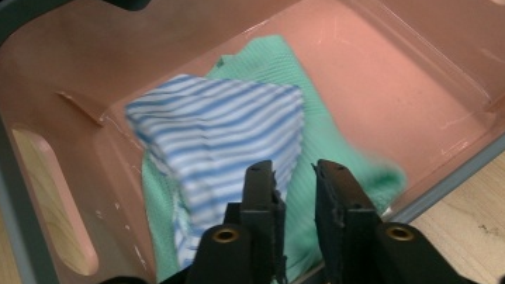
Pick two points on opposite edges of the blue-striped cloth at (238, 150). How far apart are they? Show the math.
Real size: about 7.6 cm
Endpoints: (170, 175), (301, 128)
Size in pixels = sqrt((301 - 170)^2 + (175 - 128)^2) = 139 px
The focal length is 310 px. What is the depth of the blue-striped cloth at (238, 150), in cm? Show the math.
Distance from the camera = focal length * real size / size in pixels = 310 * 7.6 / 139 = 16.9 cm
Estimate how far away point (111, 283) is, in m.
0.06
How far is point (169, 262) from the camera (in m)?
0.17
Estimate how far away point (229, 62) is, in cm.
21.1
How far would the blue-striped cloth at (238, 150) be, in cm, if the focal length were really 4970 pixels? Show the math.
Distance from the camera = focal length * real size / size in pixels = 4970 * 7.6 / 139 = 271.7 cm
